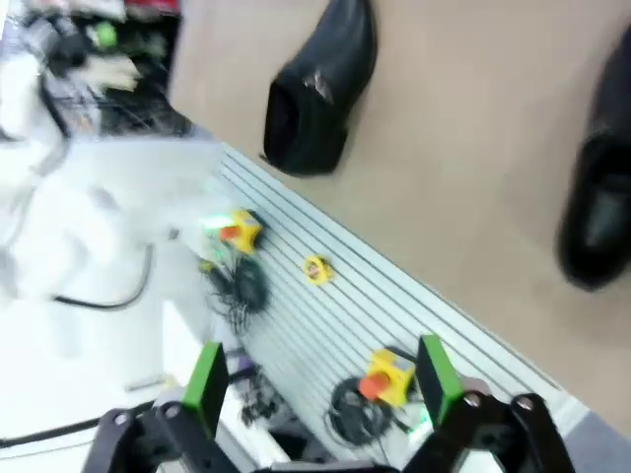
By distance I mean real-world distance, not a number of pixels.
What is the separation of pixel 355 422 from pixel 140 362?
4.367ft

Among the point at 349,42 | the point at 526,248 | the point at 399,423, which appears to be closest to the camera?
the point at 526,248

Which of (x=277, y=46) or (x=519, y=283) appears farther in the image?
(x=277, y=46)

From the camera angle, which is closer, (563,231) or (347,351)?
(563,231)

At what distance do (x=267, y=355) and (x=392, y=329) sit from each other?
455mm

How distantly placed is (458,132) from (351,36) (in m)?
0.180

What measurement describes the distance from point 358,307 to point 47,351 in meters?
1.529

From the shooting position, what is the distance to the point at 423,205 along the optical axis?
40.2 centimetres

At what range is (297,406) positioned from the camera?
2.897 ft

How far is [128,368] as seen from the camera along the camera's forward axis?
5.027ft

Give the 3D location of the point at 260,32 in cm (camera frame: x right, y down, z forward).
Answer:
(-10.1, -38.2, 56.7)

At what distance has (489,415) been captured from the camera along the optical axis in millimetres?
89

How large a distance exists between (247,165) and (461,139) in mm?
643

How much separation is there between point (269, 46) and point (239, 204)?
0.473 m

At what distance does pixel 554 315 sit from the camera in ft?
0.986

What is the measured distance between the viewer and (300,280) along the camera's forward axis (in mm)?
803

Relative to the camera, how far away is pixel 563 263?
0.733 feet

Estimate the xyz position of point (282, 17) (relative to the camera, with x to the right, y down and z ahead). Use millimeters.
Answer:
(-58, -384, 524)

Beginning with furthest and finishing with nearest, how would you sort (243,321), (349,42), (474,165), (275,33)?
(243,321)
(275,33)
(349,42)
(474,165)

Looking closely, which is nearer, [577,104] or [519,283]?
[577,104]

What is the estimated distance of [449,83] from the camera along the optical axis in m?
0.351

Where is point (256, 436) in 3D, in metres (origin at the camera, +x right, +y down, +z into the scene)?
(-0.168, 0.544, 0.898)

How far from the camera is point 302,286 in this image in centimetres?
80.2
